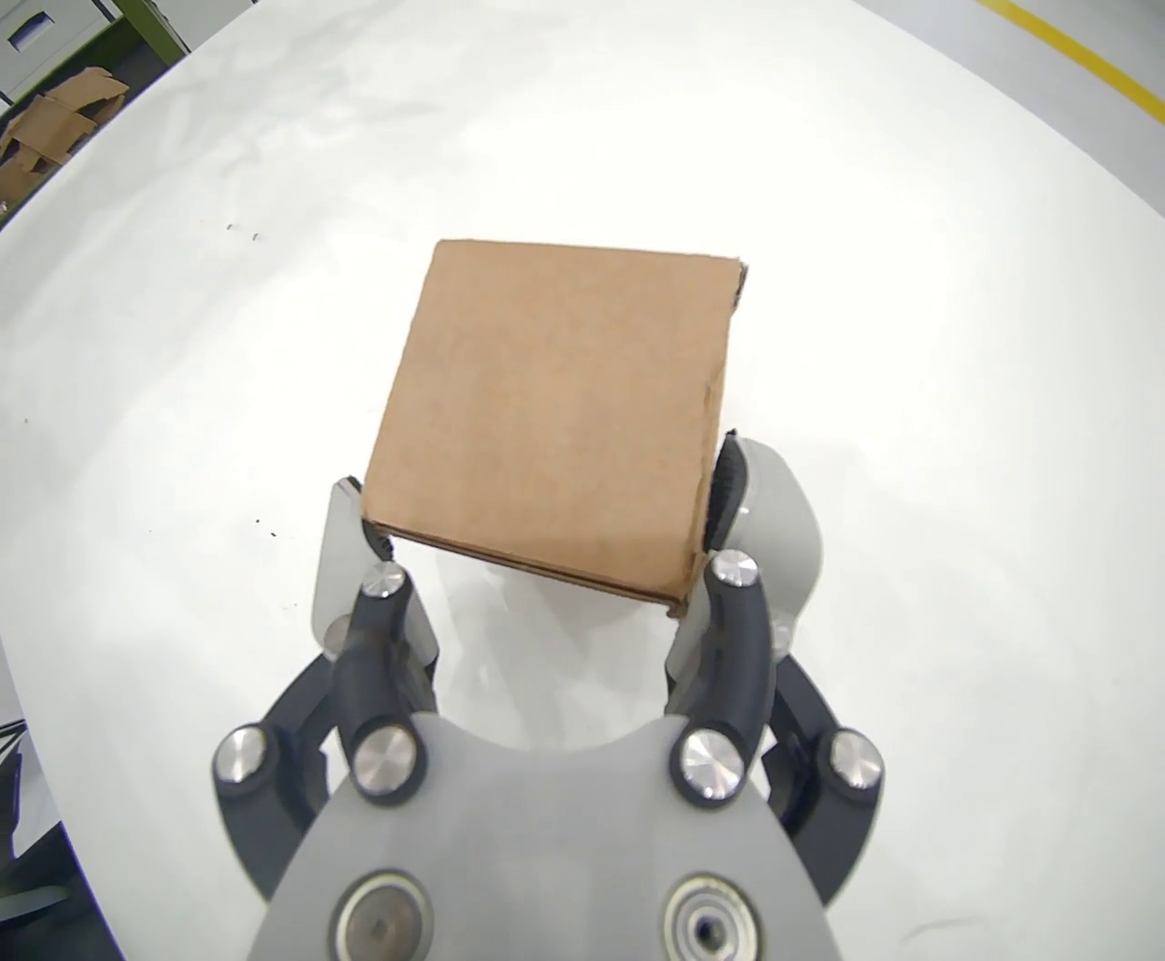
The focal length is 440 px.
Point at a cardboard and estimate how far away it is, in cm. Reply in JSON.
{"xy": [552, 421], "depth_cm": 9.5}
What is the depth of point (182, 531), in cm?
20.0
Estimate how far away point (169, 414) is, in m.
0.215
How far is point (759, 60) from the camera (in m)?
0.212
